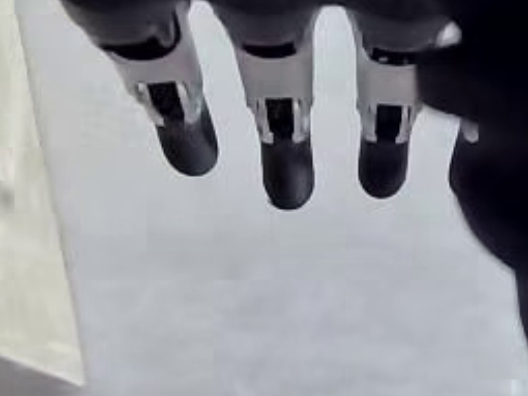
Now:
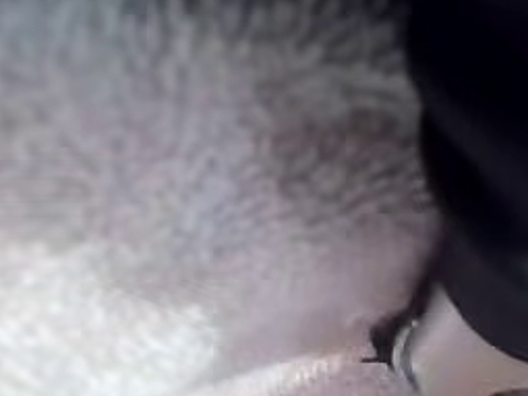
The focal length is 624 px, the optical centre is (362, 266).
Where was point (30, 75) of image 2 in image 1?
out of view
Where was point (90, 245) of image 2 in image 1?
out of view
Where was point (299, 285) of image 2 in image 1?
out of view
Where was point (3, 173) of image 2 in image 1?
out of view
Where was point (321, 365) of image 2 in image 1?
out of view
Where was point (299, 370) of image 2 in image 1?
out of view
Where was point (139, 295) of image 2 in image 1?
out of view
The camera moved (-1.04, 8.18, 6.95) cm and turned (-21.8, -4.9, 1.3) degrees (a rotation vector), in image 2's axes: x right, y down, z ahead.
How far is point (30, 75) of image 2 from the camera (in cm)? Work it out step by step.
Match in image 1: out of view, so can't triangulate
Depth ≈ 8.1 cm
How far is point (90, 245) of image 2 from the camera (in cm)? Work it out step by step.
Match in image 1: out of view, so can't triangulate
Depth ≈ 9.3 cm
